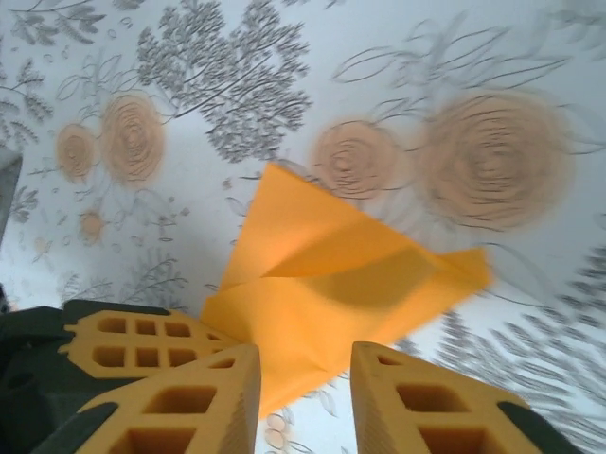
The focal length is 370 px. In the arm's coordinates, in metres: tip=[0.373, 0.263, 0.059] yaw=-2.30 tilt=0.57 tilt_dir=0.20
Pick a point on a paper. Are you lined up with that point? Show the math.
Paper: pixel (320, 278)
Where the gripper would land: (355, 315)
Gap right in the image ≈ -0.014 m
Gap up in the image ≈ 0.011 m
Image right, in the arm's axes = (cos(yaw), sin(yaw)) = (cos(-2.30), sin(-2.30)) = (-0.666, -0.746)
Image up, in the arm's axes = (-sin(yaw), cos(yaw)) = (0.746, -0.666)
Move = gap right × image right + gap up × image up = -0.014 × (-0.666, -0.746) + 0.011 × (0.746, -0.666) = (0.018, 0.003) m
New position = tip + move = (0.373, 0.263) + (0.018, 0.003) = (0.391, 0.266) m
Distance to move = √(0.018² + 0.003²) = 0.018 m
Lined up (within 0.02 m)? 0.018 < 0.02, so yes
